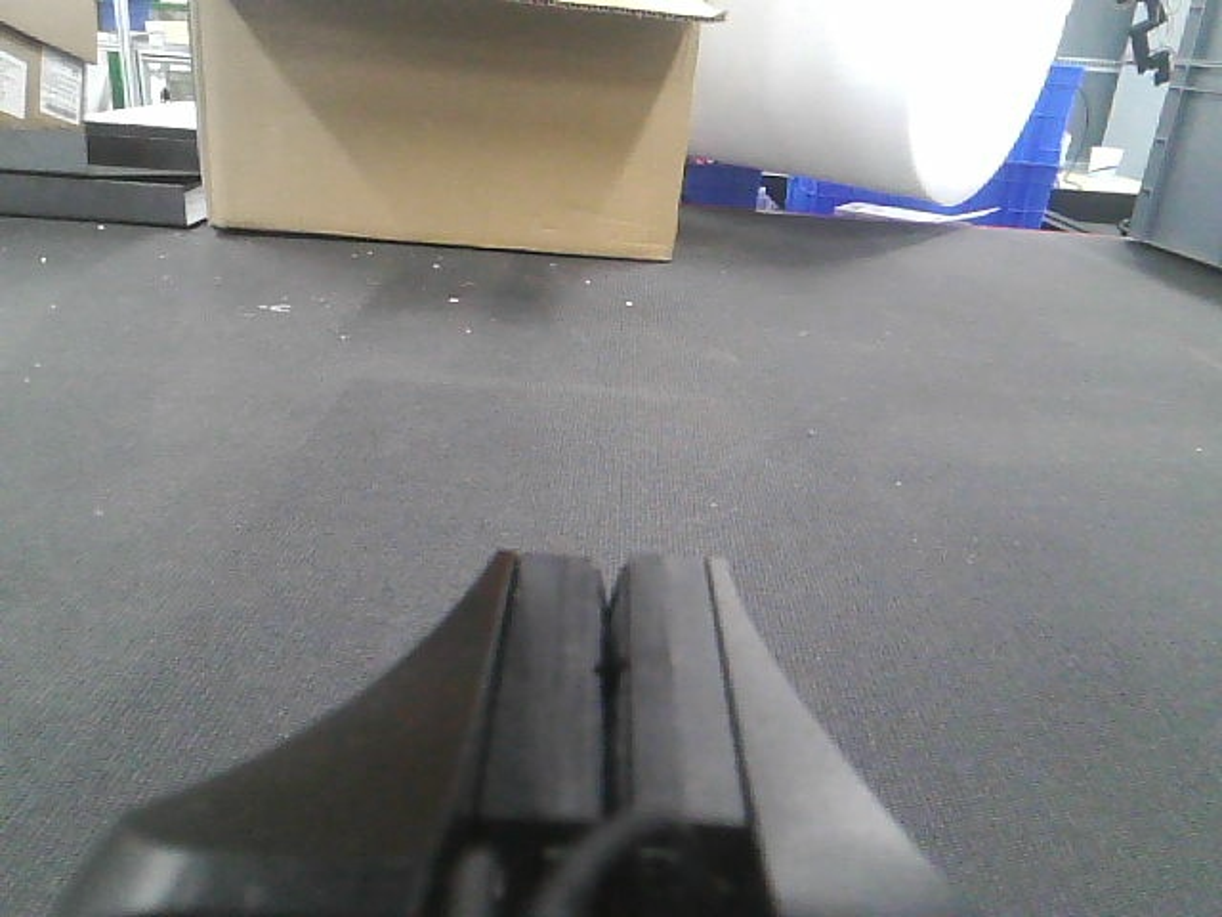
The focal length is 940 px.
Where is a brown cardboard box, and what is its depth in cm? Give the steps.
Location: (451, 123)
Edges: (201, 129), (688, 129)
Apparent span = 688 - 201 = 487 px
Actual span ≈ 44.7 cm
Depth = focal length * actual span / apparent span = 940 * 44.7 / 487 = 86.3 cm
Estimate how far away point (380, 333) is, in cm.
67.1
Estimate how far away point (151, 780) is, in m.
0.268
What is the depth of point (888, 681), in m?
0.342
